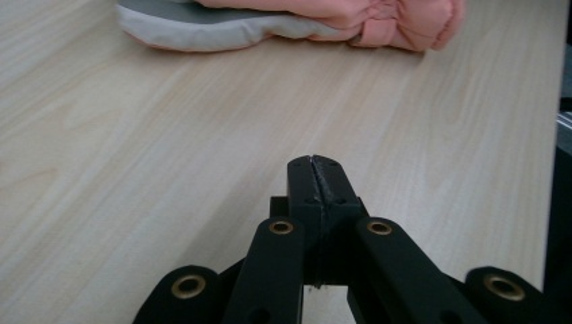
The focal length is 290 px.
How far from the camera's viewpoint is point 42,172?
0.135m

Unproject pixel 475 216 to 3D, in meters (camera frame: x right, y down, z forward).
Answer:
(0.105, 0.030, 0.161)

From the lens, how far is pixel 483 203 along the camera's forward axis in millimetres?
166

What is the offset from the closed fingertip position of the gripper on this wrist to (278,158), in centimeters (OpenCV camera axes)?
(-1.4, -0.9, 4.4)

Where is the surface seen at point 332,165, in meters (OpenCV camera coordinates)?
(0.017, 0.001, 0.105)

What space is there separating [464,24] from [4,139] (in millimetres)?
314

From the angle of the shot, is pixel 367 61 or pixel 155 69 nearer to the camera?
pixel 155 69

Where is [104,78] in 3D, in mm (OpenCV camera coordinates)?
(-101, -46, 162)

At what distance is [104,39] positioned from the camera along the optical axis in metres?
0.174

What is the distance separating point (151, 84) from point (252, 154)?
0.235 ft

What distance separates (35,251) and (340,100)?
0.169 meters

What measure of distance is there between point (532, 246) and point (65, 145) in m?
0.249

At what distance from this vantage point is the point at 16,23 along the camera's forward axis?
0.552 ft

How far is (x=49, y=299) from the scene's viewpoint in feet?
0.378

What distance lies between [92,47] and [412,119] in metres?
0.197

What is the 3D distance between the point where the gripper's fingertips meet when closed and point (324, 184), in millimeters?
24

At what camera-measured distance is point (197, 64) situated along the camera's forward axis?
177mm

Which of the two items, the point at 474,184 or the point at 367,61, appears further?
the point at 367,61

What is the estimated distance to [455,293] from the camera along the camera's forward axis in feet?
0.172

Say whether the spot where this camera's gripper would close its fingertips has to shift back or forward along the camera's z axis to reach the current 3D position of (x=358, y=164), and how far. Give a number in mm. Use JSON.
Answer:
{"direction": "forward", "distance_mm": 51}

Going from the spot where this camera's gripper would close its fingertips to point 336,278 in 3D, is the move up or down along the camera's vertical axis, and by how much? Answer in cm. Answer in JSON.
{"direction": "down", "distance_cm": 2.5}

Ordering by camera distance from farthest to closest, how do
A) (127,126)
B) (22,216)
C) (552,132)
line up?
(552,132)
(127,126)
(22,216)

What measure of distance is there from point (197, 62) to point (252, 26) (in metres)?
0.040

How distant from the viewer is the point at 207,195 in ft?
0.470

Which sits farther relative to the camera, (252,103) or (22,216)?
(252,103)

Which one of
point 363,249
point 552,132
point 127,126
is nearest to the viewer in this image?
point 363,249

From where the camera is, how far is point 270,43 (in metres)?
0.193
